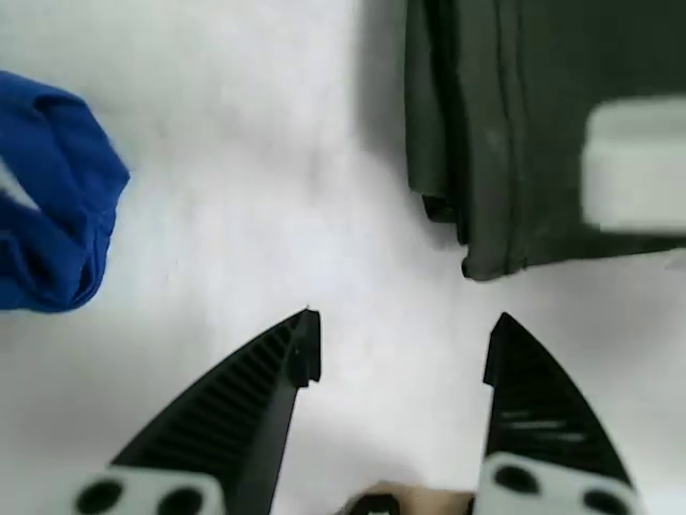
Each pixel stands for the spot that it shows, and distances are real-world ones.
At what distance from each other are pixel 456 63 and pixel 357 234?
0.221ft

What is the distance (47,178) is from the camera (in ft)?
0.52

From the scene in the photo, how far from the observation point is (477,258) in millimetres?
172

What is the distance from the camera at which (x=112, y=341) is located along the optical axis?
0.20m

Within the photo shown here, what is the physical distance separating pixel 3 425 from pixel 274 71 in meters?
0.20

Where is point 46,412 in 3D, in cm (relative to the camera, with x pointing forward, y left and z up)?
(21.6, 13.2, -6.9)

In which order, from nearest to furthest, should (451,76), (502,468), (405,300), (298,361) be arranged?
1. (502,468)
2. (298,361)
3. (451,76)
4. (405,300)

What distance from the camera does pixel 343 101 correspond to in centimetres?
16.5

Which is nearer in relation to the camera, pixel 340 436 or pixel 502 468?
pixel 502 468

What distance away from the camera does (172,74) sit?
16.1cm

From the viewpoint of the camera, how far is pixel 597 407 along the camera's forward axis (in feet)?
0.70

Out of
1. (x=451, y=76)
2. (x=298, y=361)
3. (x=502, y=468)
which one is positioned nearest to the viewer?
(x=502, y=468)

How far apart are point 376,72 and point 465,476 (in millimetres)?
184

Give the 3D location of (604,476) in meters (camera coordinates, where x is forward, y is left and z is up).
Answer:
(0.076, -0.041, -0.034)

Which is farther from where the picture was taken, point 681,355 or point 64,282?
point 681,355

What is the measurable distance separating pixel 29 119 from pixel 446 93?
0.13m

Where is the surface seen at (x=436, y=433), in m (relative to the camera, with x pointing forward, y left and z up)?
(0.219, -0.042, -0.079)

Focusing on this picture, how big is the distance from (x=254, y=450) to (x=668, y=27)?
174 mm

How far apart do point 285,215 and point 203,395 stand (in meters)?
0.09

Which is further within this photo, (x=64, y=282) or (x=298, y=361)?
(x=64, y=282)

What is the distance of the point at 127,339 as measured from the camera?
0.20 m

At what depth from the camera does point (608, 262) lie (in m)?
0.19

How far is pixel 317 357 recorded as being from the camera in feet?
0.43
